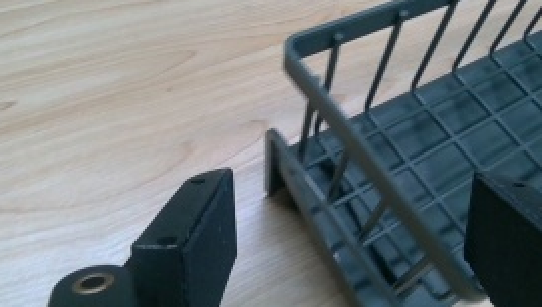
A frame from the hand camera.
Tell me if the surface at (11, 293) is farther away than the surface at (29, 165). No
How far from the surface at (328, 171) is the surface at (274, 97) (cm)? Around 7.7 cm, point to point.
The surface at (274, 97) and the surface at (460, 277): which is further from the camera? The surface at (274, 97) is the farther one.
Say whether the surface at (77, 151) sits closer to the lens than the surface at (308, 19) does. Yes
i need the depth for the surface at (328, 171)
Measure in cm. About 19.0 cm from the camera.
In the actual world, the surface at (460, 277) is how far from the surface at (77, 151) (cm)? Straight line: 19.7 cm.
